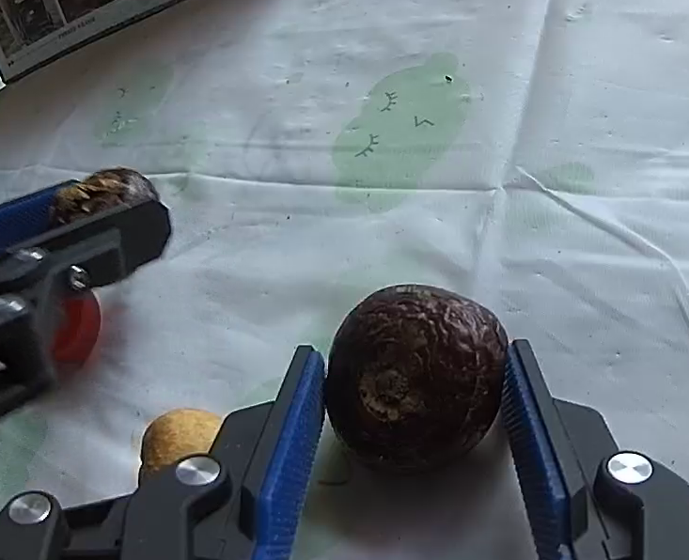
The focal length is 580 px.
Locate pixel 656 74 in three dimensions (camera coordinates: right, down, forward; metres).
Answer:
(0.100, -0.065, 0.159)

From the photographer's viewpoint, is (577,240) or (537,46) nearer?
(577,240)

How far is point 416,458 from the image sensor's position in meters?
0.109

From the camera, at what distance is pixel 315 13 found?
0.252 meters

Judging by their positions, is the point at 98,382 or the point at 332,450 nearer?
the point at 332,450

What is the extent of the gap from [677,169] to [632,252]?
0.031m

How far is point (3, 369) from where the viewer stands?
0.094 meters

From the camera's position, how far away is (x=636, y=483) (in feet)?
0.229

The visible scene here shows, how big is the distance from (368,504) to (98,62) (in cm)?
31.4

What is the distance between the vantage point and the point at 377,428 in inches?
4.30

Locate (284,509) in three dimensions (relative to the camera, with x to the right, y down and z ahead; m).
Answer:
(-0.010, 0.035, 0.084)

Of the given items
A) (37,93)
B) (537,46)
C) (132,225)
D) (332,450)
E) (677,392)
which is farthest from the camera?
(37,93)

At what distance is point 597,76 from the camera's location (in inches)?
6.57

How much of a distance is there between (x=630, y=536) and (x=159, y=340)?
143mm

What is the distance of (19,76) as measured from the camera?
1.219ft

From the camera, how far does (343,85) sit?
0.692 feet

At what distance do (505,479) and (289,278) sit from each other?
8.4 cm

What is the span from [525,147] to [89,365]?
0.154 metres

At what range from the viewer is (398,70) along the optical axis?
0.671 ft

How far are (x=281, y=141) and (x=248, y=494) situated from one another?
149 mm

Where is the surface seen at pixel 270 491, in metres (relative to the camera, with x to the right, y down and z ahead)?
(-0.011, 0.031, 0.079)

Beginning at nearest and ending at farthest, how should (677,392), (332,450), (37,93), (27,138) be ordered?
(677,392), (332,450), (27,138), (37,93)

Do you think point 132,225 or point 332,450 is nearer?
point 332,450
